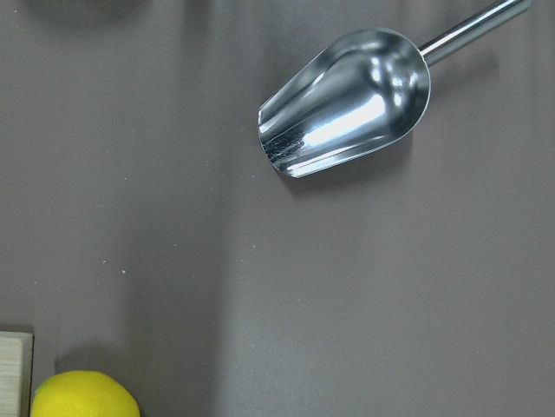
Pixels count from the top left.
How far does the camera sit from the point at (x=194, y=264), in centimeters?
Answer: 35.7 cm.
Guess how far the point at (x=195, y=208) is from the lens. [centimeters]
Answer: 35.9 cm.
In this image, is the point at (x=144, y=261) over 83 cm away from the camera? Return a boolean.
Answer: False
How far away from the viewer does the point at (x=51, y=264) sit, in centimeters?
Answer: 35.9 cm.
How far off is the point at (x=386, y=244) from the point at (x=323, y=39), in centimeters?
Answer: 19.3 cm.
